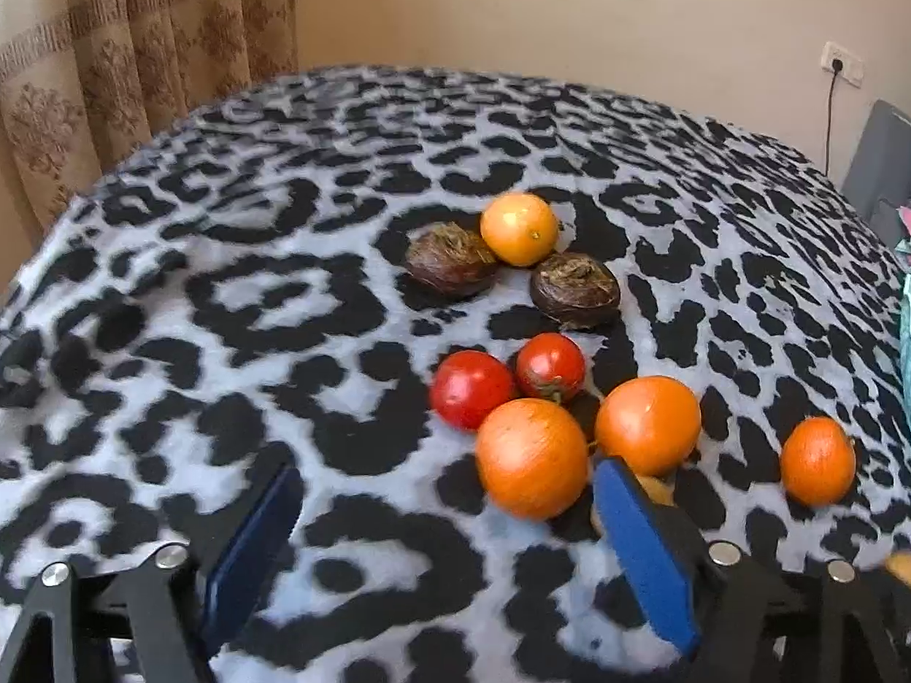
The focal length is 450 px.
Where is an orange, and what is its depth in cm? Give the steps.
Position in the image: (531, 449)
Endpoints: (476, 459), (587, 459)
Size in pixels = 587 − 476 = 111 px
Physical size ≈ 3.4 cm
Distance from the camera = focal length × physical size / size in pixels = 450 × 3.4 / 111 = 13.8 cm
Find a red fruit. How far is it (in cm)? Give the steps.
Position in the image: (470, 383)
Endpoints: (438, 413), (499, 361)
Size in pixels = √((499 − 438)² + (413 − 361)²) = 80 px
Physical size ≈ 2.9 cm
Distance from the camera = focal length × physical size / size in pixels = 450 × 2.9 / 80 = 16.3 cm
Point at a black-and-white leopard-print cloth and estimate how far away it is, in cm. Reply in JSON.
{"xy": [441, 650], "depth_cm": 11.4}
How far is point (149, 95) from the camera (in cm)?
49.3
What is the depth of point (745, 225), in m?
0.27
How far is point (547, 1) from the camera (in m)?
0.84
